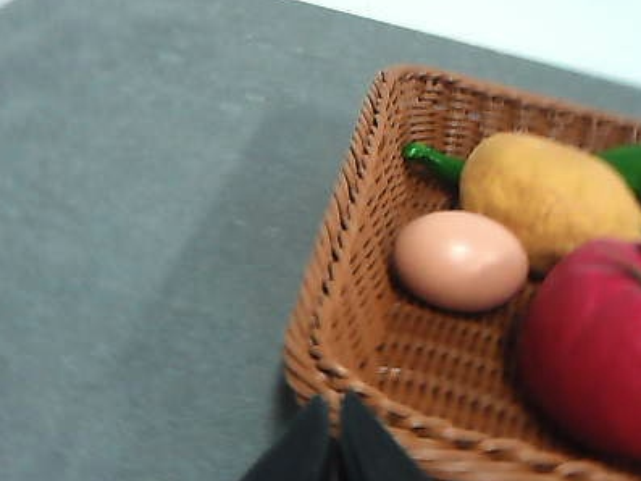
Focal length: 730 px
For the slowest grab of the pale egg-like fruit @ <460, 262>, should the gripper parked at the right or left edge of the picture be used?
1. right
2. left
2. left
If the screen darkens row by row starting at the top, which of the pale egg-like fruit @ <460, 262> or the deep-red tomato @ <640, 352> goes dark first?
1. the deep-red tomato
2. the pale egg-like fruit
2. the pale egg-like fruit
Would nudging the camera leftward bring the pale egg-like fruit @ <460, 262> closer to the middle of the view?
1. no
2. yes
1. no
Which side of the gripper, left or right, faces toward the deep-red tomato @ <640, 352> in the camera image?
1. left
2. right
2. right
Which side edge of the frame is the deep-red tomato @ <640, 352> closest to: right or left?
1. left
2. right
2. right
In image coordinates where y increases downward, which object has the bigger y value: the pale egg-like fruit @ <460, 262> or the deep-red tomato @ <640, 352>?
1. the pale egg-like fruit
2. the deep-red tomato
2. the deep-red tomato
